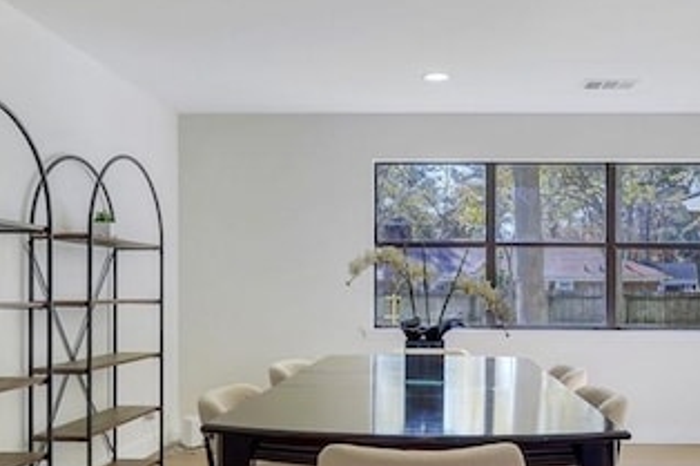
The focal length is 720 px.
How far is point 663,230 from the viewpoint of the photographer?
5.33m

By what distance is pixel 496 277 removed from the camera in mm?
5441

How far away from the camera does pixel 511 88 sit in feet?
15.2

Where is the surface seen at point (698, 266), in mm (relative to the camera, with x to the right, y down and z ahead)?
(2667, 255, 5269)

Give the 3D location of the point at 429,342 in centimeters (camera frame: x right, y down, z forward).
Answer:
(40, 55, 357)

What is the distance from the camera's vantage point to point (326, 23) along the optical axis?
11.7 ft

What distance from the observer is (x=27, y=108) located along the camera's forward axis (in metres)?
3.73

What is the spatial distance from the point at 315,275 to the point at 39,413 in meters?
2.26

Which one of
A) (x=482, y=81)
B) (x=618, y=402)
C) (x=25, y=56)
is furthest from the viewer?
(x=482, y=81)

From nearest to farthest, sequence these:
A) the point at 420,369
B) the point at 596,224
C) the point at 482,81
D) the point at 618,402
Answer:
the point at 618,402 → the point at 420,369 → the point at 482,81 → the point at 596,224

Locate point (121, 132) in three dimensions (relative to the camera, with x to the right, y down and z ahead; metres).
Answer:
(-1.41, -0.62, 4.73)

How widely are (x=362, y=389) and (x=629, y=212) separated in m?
3.52

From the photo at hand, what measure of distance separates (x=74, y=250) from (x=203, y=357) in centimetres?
168

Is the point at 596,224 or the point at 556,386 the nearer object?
the point at 556,386

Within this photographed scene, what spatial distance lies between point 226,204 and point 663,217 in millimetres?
3327

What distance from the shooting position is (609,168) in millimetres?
5375

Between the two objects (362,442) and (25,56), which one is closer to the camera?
(362,442)

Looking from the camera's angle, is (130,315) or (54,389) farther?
(130,315)

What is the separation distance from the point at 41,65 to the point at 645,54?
3.15m

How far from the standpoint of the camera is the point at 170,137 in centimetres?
554

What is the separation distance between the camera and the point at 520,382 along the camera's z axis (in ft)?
9.18

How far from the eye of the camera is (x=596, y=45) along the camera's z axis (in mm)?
3755

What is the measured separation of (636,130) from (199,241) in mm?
3387
